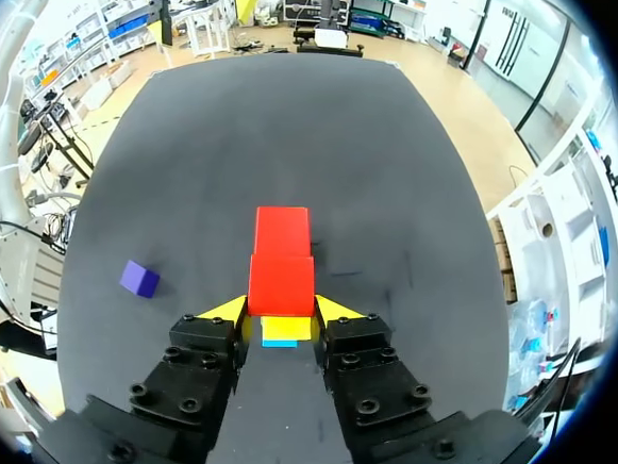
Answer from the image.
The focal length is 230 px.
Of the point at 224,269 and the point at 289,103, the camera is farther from the point at 289,103.
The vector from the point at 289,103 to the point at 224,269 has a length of 11.4 inches.
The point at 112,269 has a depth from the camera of 8.0 inches.
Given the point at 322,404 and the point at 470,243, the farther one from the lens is the point at 470,243.
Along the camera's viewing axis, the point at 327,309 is 3.8 inches out.
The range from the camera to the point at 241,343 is 3.4 inches.
